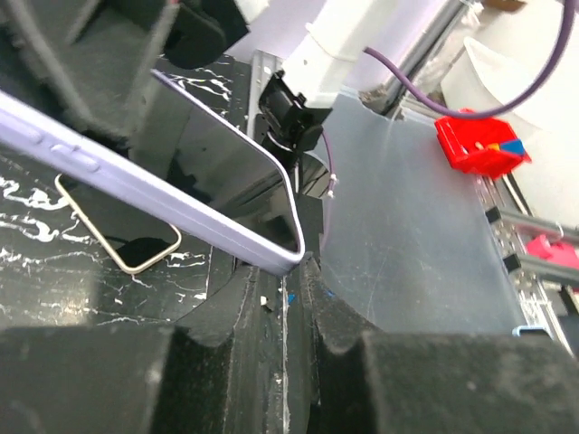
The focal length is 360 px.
distance camera pixel 440,80
[mm] Use a full sentence.
Answer:
Along the camera's viewing axis, pixel 440,80 is 1164 mm out.
Between pixel 178,196 and pixel 244,400, which is nearer the lens? Use a full sentence.
Answer:
In the depth comparison of pixel 244,400 and pixel 178,196, the closer one is pixel 244,400.
Pixel 424,109 or pixel 450,75: which one is nearer the camera? Use a full sentence.
Answer:
Checking pixel 424,109 against pixel 450,75, the one with less depth is pixel 424,109.
Could you check which is nearer to the camera, pixel 441,124 or pixel 355,233? Use a full sentence.
Answer:
Measured from the camera, the closer of pixel 441,124 and pixel 355,233 is pixel 355,233.
Taking depth into account, what's the distance between pixel 355,233 and pixel 450,75 (mm)? Use a full sentence.
Answer:
The actual distance between pixel 355,233 and pixel 450,75 is close to 851 mm.
Estimate the real-world distance between pixel 424,109 and pixel 441,124. [mm] Use a full sentence.
Answer:
In the real scene, pixel 424,109 and pixel 441,124 are separated by 103 mm, point to point.
Compute the norm of the vector from pixel 440,80 to pixel 178,196. [mm] Use a full sentence.
Answer:
Measured point to point, pixel 440,80 and pixel 178,196 are 1278 mm apart.
